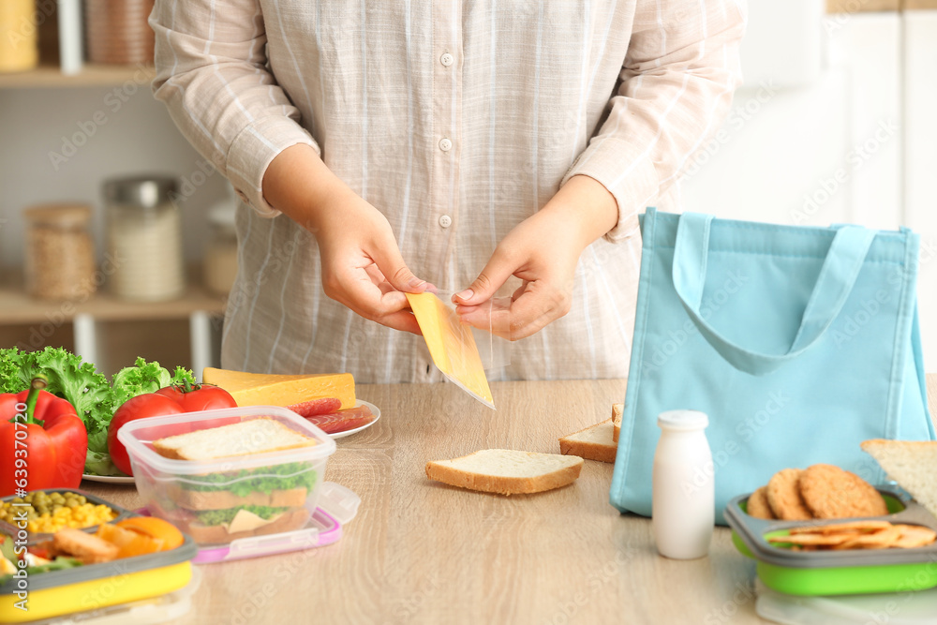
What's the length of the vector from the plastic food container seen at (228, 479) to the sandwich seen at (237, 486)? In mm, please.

They're about 8 millimeters apart.

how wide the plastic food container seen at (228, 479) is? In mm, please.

About 124 millimeters, judging by the image.

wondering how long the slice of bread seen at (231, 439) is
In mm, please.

I make the slice of bread seen at (231, 439) about 111 millimeters.

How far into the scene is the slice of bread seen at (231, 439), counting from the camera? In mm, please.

It's 1028 millimeters away.

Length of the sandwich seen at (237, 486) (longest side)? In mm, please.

About 106 millimeters.

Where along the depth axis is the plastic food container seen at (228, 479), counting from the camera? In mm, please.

Its depth is about 979 millimeters.

